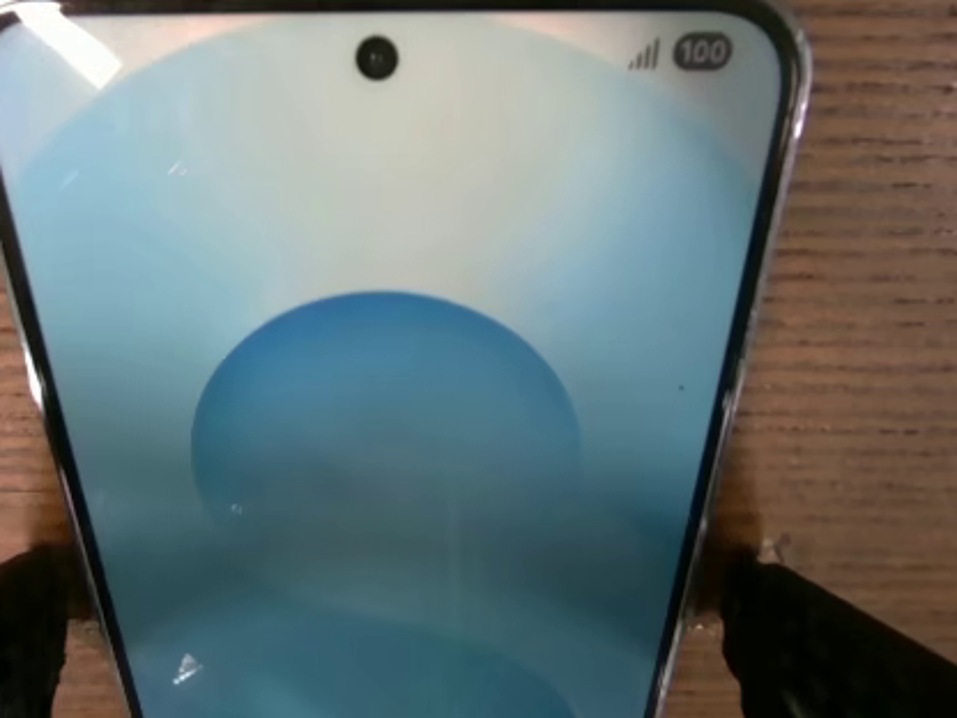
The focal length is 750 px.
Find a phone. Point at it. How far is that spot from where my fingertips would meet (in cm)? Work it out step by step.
Where the fingertips would meet: at (403, 597), depth ≈ 9.5 cm
Phone: at (387, 205), depth ≈ 6.8 cm
Forward = object depth - fingertip depth = 6.8 - 9.5 = -2.7 cm
Right of the fingertips ≈ -0.1 cm
Down from the fingertips ≈ -4.5 cm
Straight-line distance = √(forward² + right² + down²) = √((-2.7)² + (-0.1)² + (-4.5)²) = 5.2 cm
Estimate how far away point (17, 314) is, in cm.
7.4
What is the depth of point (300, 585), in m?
0.089
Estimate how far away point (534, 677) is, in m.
0.097
